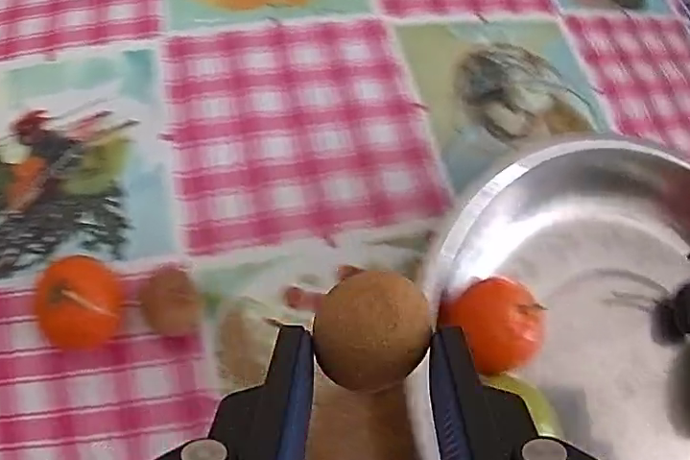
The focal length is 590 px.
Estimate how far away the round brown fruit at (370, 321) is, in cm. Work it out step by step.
Physical size ≈ 2.6 cm
Endpoints: (361, 271), (383, 389)
Size in pixels = √((383 - 361)² + (389 - 271)²) = 120 px
Depth = focal length · physical size / size in pixels = 590 · 2.6 / 120 = 12.8 cm
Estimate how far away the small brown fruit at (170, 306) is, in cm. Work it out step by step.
Physical size ≈ 2.8 cm
Endpoints: (161, 267), (178, 337)
Size in pixels = √((178 - 161)² + (337 - 267)²) = 72 px
Depth = focal length · physical size / size in pixels = 590 · 2.8 / 72 = 22.9 cm
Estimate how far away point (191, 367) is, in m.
0.22
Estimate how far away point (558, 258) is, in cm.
27.4
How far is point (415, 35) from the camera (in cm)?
32.7
